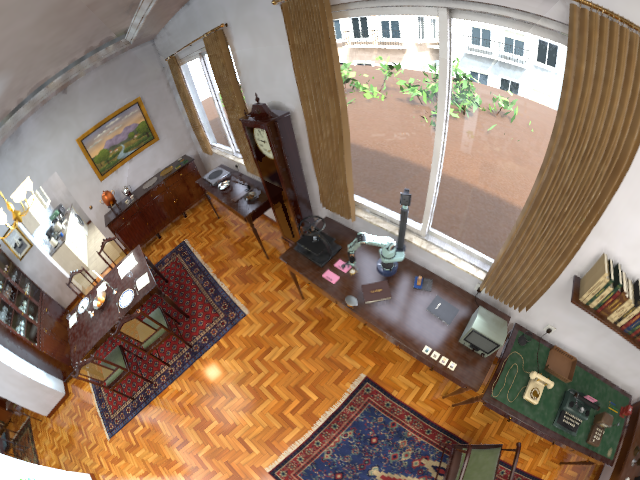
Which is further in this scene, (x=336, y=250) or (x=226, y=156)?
(x=226, y=156)

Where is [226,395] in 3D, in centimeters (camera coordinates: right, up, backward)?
(-95.8, -159.3, -209.4)

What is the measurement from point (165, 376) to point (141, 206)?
107.21 inches

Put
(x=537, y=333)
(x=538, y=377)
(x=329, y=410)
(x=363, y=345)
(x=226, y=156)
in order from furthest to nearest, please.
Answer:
(x=226, y=156) → (x=363, y=345) → (x=329, y=410) → (x=537, y=333) → (x=538, y=377)

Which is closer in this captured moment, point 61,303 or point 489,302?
point 489,302

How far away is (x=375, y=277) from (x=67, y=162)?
4.762 metres

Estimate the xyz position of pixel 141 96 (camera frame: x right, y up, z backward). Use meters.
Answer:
(-2.973, 2.390, -2.925)

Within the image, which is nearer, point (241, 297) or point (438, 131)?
point (438, 131)

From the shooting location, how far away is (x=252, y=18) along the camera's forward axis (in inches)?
51.49

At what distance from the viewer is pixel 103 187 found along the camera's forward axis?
10.161 ft

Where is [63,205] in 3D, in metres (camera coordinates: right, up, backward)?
(-7.205, 0.969, -4.309)

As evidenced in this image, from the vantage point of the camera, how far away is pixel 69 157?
2.389 m

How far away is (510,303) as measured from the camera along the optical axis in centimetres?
129.6

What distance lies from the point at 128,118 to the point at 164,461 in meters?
4.831

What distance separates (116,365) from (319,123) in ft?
9.787

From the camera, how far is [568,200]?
0.702 meters

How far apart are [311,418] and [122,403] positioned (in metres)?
2.472

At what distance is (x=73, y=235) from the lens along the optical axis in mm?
3766

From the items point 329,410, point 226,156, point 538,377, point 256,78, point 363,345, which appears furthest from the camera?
point 226,156

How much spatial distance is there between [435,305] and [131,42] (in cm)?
480.5

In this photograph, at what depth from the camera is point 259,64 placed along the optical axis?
64.55 inches

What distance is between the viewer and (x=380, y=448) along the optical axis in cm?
159.0

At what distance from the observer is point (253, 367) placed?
7.505 feet
